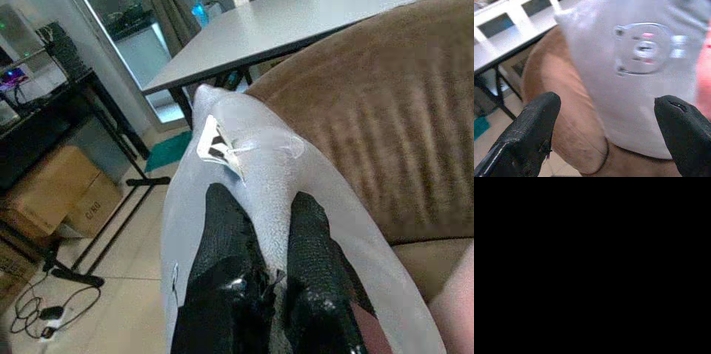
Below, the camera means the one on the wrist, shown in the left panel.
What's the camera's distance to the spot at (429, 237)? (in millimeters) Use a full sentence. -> The camera sees the spot at (429, 237) at a depth of 498 millimeters.
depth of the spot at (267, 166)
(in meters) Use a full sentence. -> Seen from the camera, the spot at (267, 166) lies at a depth of 0.080 meters.
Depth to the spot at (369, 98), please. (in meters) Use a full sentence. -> The spot at (369, 98) appears at a camera distance of 0.477 meters.
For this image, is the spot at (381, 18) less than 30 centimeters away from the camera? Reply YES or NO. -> NO.
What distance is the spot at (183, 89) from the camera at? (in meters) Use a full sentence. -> Along the camera's viewing axis, the spot at (183, 89) is 0.789 meters out.
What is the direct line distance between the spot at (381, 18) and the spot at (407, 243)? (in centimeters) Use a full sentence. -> The Euclidean distance from the spot at (381, 18) to the spot at (407, 243) measures 38.0 centimeters.
